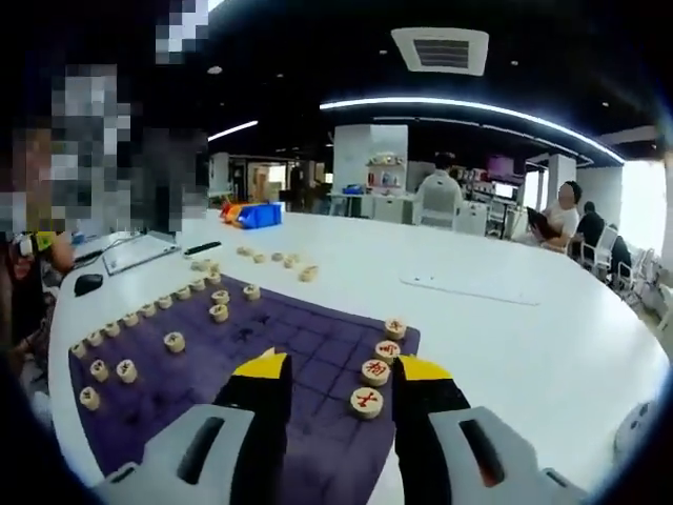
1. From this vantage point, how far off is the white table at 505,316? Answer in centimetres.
Approximately 27.6cm.
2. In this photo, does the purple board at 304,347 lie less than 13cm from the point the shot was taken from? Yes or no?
No.
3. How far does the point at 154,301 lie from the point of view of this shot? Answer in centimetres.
Approximately 27.7cm.
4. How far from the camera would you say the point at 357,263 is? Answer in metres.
Approximately 0.490m.
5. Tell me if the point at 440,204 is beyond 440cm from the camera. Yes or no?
No.
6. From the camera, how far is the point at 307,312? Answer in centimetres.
Approximately 30.1cm.
